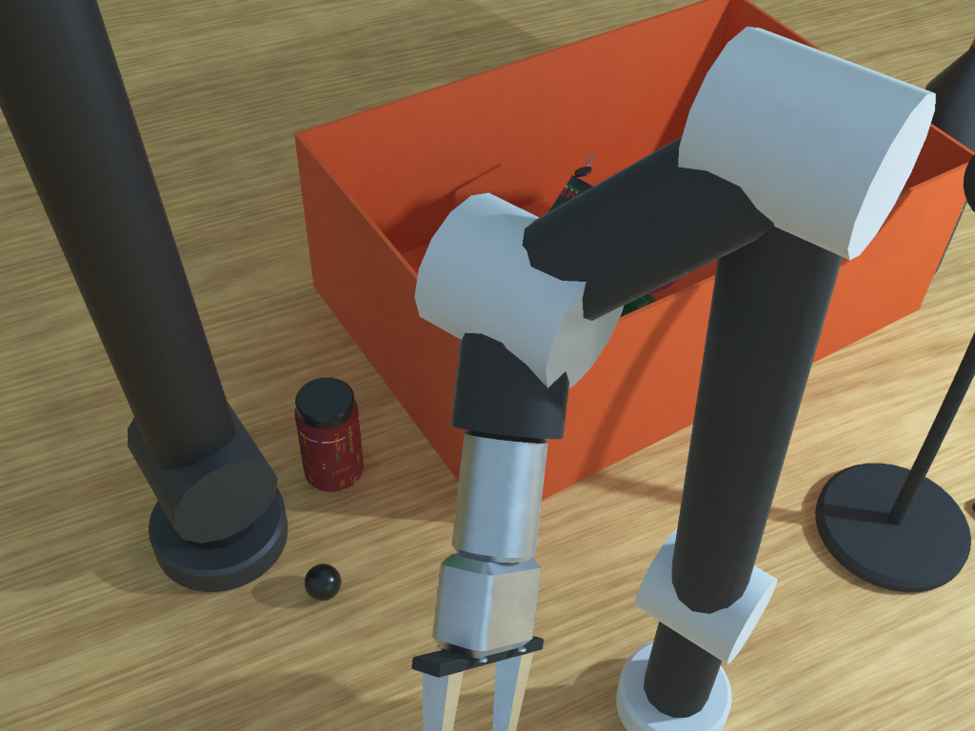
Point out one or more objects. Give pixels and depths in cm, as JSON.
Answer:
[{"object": "ball", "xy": [323, 582], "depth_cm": 101.2}]

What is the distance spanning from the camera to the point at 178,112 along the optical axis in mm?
1558

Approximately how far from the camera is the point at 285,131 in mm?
1533

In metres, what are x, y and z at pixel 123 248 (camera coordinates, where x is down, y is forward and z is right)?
(-0.079, 0.752, -0.247)

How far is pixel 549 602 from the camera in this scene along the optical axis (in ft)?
3.408

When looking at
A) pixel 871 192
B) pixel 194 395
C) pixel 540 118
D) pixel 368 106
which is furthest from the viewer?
pixel 368 106

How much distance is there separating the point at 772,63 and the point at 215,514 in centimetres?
67.7

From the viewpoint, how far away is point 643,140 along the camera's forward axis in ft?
4.831

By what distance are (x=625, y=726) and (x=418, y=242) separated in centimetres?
65.2

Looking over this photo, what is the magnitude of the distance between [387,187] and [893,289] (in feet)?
1.919

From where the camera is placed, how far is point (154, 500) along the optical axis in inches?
43.64

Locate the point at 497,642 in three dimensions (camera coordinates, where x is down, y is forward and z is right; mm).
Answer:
(133, 533, 5)

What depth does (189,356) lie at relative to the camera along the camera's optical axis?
0.855m

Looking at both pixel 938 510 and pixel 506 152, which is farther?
pixel 506 152

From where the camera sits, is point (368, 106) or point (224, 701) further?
point (368, 106)

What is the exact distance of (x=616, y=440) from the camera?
1.122 meters

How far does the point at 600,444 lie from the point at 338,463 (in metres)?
0.260

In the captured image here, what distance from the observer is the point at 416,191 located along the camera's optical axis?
1308mm
